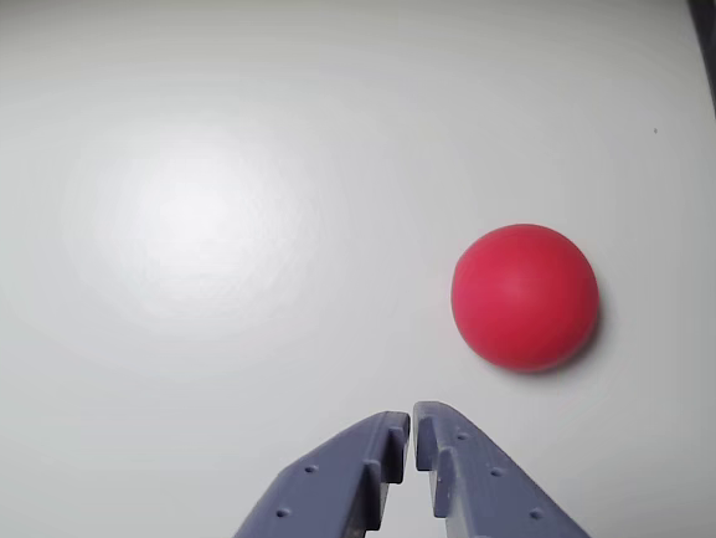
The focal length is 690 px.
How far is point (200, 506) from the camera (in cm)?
28.9
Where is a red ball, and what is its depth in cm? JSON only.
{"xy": [524, 286], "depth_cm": 24.6}
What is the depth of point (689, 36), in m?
0.315
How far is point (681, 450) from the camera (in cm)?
29.3
